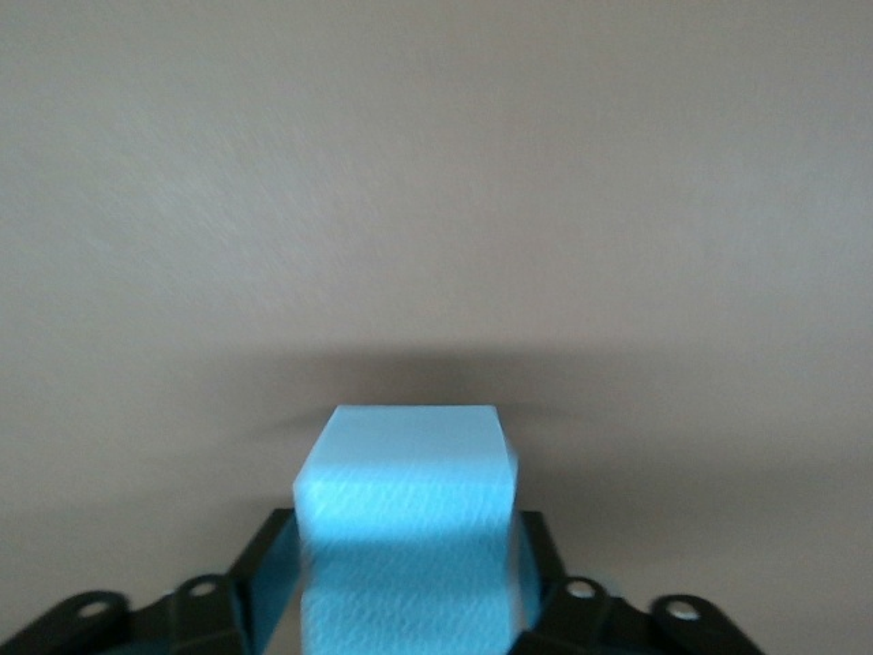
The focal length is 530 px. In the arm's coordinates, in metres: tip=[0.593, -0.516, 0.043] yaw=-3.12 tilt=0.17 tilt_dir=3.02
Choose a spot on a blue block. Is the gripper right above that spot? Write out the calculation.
Blue block: pixel (405, 479)
Where the gripper would land: (407, 533)
Offset right in the picture ≈ -0.002 m
Offset up in the picture ≈ 0.023 m
Picture right, in the arm's axes = (cos(yaw), sin(yaw)) = (cos(-3.12), sin(-3.12)) = (-1.000, -0.022)
Picture up, in the arm's axes = (-sin(yaw), cos(yaw)) = (0.022, -1.000)
Move = offset right × picture right + offset up × picture up = -0.002 × (-1.000, -0.022) + 0.023 × (0.022, -1.000) = (0.003, -0.023) m
Goal = tip + move = (0.593, -0.516) + (0.003, -0.023) = (0.596, -0.539) m
Length of the move = √(0.003² + (-0.023)²) = 0.023 m
Lined up (within 0.02 m)? 0.023 ≥ 0.02, so no
